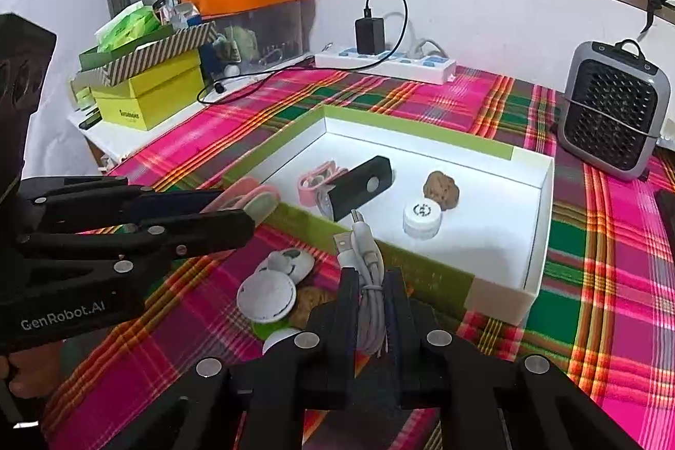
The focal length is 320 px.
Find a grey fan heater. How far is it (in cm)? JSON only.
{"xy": [614, 106], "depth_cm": 24.0}
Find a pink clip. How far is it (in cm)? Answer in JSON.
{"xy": [307, 181], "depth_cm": 26.1}
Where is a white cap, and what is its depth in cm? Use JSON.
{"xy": [422, 216], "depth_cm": 22.0}
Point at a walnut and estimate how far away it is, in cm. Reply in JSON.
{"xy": [439, 188], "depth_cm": 23.4}
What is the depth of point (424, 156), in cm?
30.7
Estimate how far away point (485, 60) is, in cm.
51.9
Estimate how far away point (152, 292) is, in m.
0.195
